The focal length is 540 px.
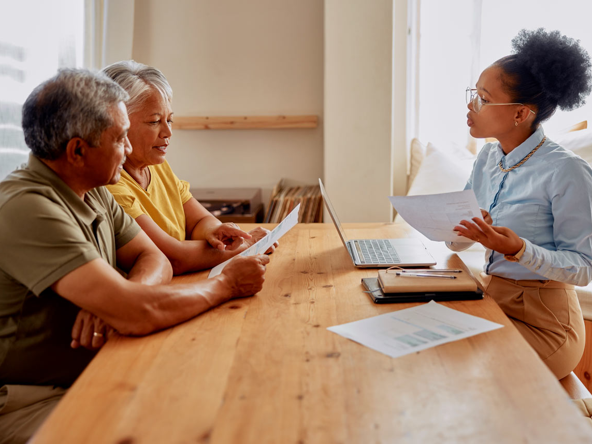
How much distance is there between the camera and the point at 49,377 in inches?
46.8

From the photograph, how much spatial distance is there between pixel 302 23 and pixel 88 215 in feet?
9.34

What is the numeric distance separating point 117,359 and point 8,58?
213cm

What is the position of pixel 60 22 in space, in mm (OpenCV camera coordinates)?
(-1342, -1135, 3053)

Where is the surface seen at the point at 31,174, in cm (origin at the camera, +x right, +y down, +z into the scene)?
(-57, -10, 116)

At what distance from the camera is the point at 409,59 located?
12.2 ft

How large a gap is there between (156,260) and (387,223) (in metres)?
1.14

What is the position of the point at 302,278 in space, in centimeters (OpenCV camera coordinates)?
(2, 16, 150)

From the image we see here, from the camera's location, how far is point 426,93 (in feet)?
12.4

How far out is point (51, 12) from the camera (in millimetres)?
2951

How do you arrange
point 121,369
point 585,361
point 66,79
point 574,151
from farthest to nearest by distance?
point 574,151 > point 585,361 > point 66,79 > point 121,369

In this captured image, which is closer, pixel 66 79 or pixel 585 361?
pixel 66 79

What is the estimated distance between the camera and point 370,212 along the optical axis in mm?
3458

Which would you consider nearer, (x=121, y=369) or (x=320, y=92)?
(x=121, y=369)

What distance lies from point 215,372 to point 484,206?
126cm

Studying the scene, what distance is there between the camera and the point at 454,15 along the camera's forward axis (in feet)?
11.8

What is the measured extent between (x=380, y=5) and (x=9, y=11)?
2039 millimetres

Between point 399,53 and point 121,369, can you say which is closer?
point 121,369

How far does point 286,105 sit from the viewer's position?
3789 mm

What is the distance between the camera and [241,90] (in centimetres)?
379

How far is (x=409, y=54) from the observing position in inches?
146

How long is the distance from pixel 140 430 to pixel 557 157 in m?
1.33

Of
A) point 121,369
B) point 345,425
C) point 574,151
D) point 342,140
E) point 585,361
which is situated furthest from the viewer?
point 342,140
